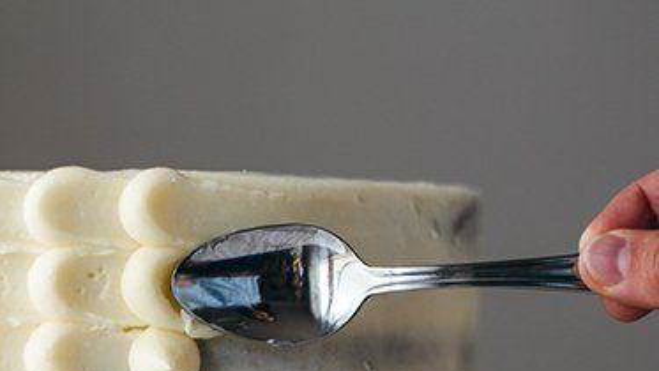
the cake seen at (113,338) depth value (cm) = 87.3
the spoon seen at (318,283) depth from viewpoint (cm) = 86.8
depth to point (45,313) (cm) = 87.1
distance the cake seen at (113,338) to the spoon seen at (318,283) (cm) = 6.4
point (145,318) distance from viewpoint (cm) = 86.8
